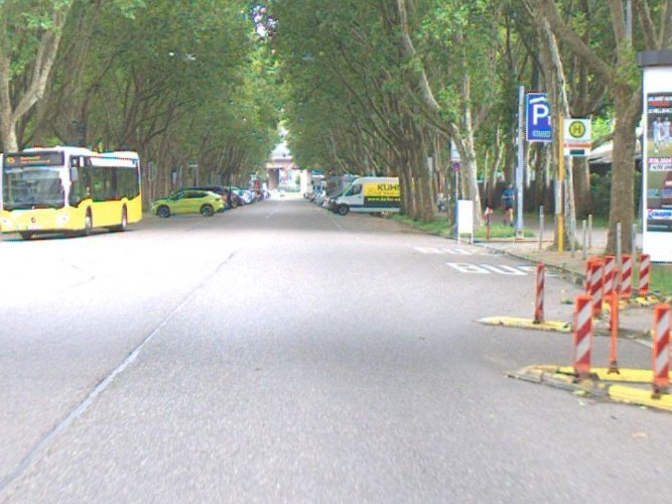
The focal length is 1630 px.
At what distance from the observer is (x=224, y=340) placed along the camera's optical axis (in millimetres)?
16847

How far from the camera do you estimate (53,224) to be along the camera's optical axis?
184 ft

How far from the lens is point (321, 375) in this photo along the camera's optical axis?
45.5ft

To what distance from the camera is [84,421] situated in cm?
1103

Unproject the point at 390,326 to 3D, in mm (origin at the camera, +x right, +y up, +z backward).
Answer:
(631, -814, -18935)

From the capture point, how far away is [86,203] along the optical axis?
57.8 meters

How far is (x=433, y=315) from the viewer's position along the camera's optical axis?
20526 mm

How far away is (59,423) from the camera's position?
10908 mm

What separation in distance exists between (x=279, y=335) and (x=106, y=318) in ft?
10.3

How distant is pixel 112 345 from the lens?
1608cm

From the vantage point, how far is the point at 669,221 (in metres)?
31.0

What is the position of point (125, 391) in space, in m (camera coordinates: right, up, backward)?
(-1.63, -1.02, -12.57)

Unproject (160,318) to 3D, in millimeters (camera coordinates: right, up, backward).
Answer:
(-2096, -753, -19497)
